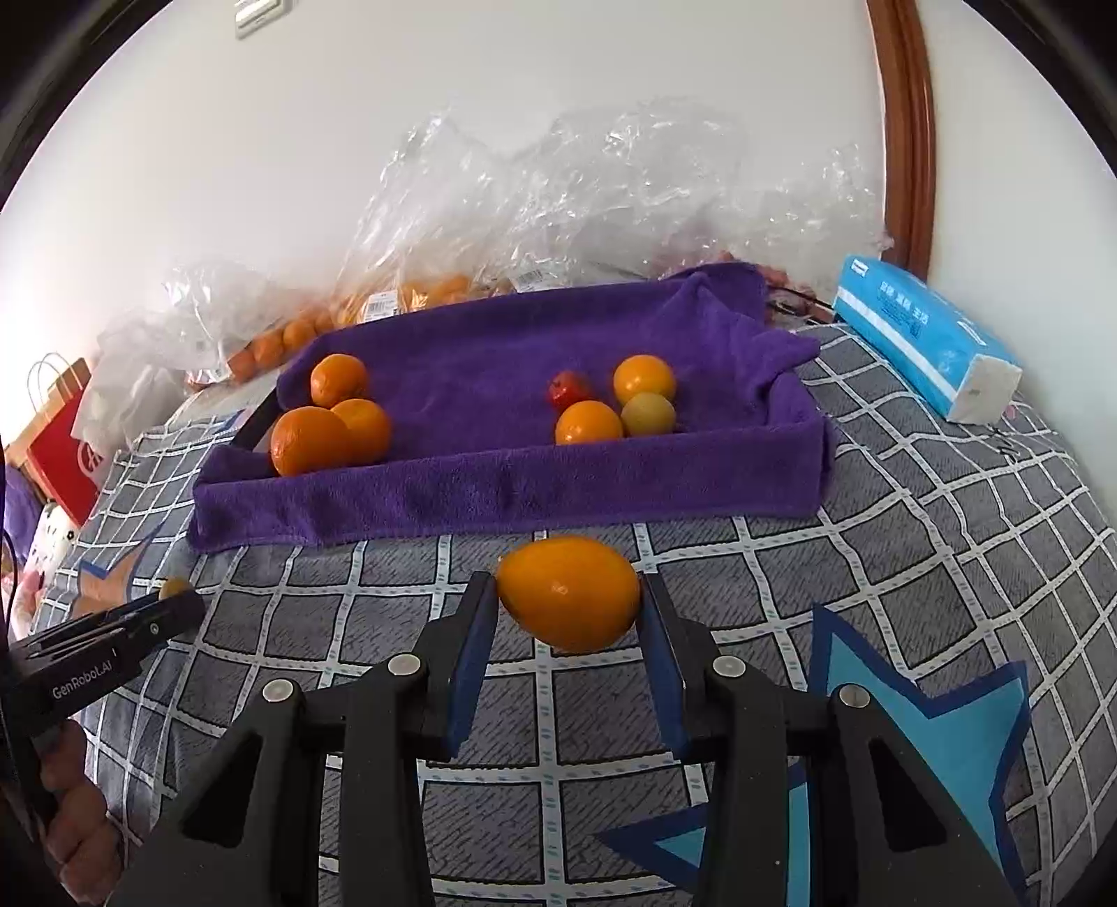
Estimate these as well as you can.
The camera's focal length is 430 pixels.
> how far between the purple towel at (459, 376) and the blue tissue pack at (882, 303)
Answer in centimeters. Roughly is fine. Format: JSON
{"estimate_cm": 32}
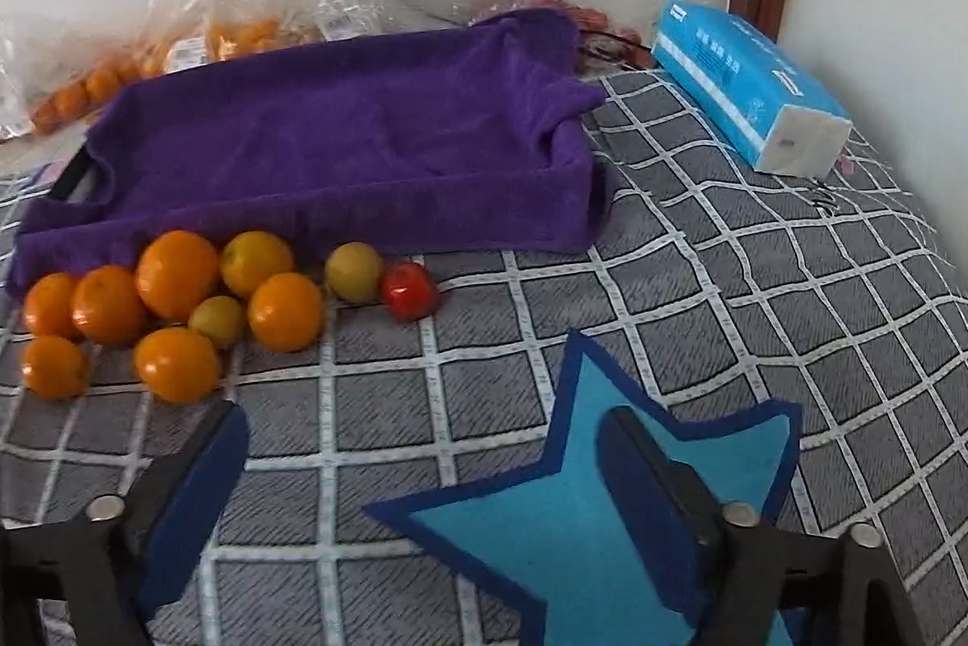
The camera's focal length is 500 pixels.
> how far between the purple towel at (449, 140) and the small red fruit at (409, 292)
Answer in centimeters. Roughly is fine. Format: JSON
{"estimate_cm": 13}
